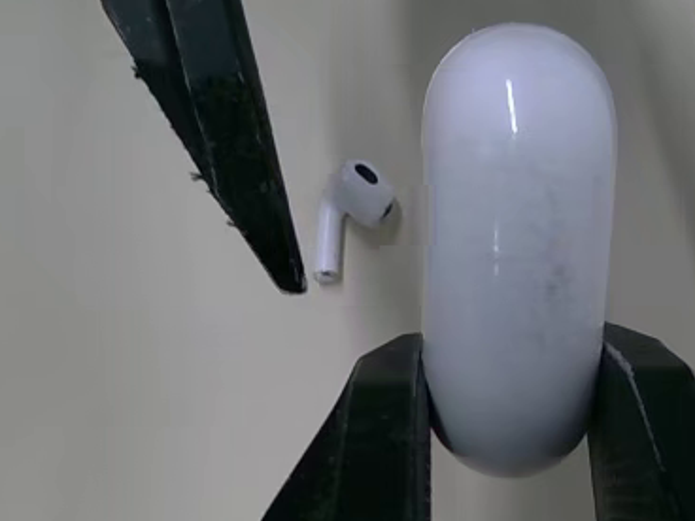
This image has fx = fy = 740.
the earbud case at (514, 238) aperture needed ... 2.0 cm.
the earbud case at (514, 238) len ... 5.0 cm.
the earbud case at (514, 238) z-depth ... 7.6 cm.
